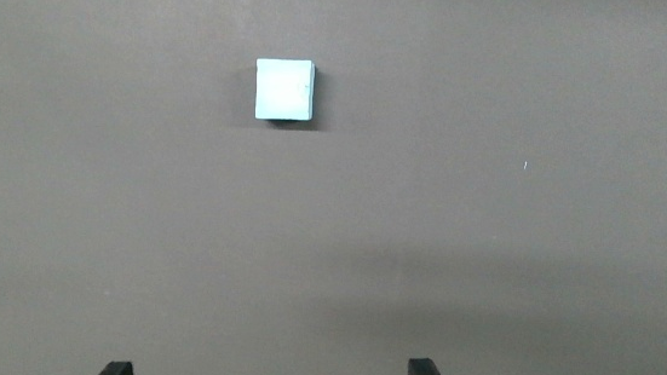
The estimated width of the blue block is 57 millimetres.
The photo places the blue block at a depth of 485 millimetres.
